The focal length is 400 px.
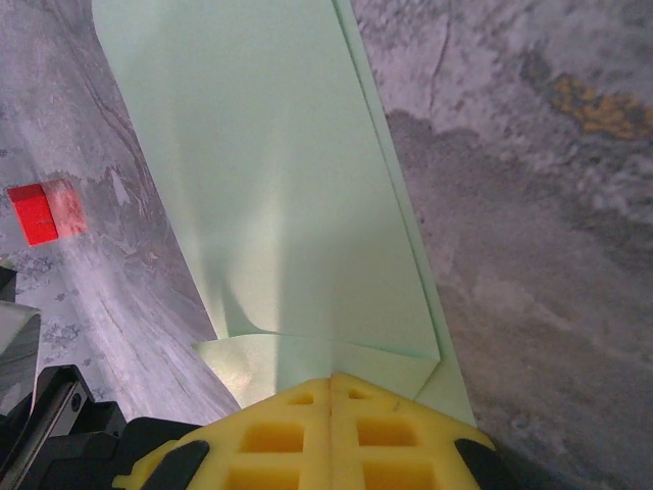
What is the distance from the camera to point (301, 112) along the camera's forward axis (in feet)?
0.240

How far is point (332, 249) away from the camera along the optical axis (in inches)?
3.13

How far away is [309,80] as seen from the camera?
6.9 centimetres

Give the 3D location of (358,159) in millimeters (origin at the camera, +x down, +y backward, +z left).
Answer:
(-14, -66, -5)

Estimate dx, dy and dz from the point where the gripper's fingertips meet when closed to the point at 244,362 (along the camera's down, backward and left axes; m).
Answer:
(0.004, -0.040, 0.029)

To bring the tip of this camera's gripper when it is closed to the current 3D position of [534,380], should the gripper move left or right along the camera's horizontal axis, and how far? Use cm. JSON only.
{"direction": "right", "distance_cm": 2.8}

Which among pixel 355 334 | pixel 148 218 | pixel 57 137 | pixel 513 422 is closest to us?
pixel 513 422

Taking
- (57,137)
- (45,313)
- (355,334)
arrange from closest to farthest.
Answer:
(355,334)
(57,137)
(45,313)

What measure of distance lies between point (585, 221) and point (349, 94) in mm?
38

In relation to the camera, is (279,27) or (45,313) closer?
(279,27)

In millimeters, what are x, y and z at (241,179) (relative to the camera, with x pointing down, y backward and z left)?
(-16, -98, 21)

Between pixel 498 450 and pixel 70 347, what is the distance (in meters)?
0.737

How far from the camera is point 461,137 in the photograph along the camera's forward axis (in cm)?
5.1

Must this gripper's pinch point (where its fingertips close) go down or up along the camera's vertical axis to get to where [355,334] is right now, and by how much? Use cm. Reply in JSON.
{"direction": "up", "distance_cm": 1.7}

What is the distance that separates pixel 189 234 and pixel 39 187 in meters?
0.407

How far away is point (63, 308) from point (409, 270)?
72.1 cm

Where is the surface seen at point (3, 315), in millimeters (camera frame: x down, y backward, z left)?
(13, -76, 62)

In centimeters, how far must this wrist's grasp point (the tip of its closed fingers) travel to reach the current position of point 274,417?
2.4

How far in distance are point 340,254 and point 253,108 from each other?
0.036m

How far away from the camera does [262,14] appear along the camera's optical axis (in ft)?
0.237

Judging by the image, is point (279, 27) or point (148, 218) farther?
point (148, 218)

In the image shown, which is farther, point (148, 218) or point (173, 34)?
point (148, 218)

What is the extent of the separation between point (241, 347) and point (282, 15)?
0.099 m

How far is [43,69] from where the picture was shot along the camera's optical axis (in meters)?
0.231

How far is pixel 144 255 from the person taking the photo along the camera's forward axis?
192 millimetres

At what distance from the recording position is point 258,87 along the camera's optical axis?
0.264ft

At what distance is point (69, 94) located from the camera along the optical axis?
0.202m
